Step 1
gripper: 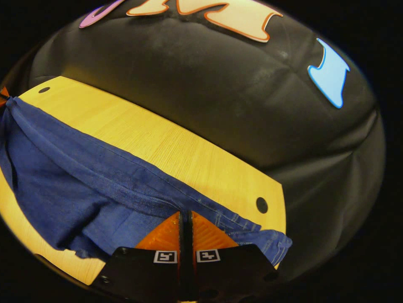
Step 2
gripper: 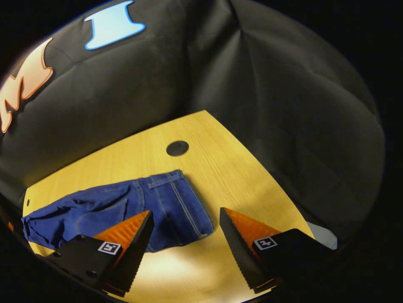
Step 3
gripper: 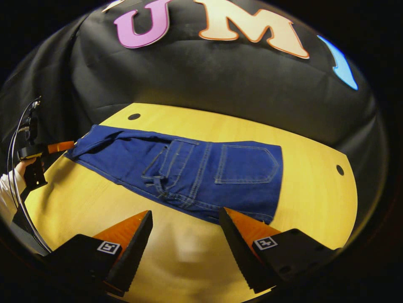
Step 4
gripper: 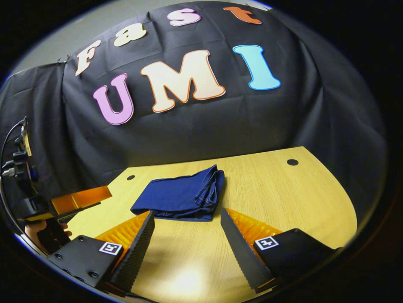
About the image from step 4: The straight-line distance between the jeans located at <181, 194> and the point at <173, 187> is 59 mm.
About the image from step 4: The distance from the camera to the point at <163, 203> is 392 mm.
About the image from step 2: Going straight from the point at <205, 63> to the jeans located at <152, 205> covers 417 mm.
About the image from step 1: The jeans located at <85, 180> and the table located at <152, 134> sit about 193 mm from each other.
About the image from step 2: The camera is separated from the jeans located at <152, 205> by 182 mm.
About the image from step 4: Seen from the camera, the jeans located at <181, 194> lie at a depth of 418 mm.
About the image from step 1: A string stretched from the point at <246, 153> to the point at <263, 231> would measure 249 mm.
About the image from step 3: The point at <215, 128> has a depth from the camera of 444 mm.
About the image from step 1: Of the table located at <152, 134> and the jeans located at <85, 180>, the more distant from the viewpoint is the table.
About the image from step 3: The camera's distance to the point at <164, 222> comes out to 210 mm.
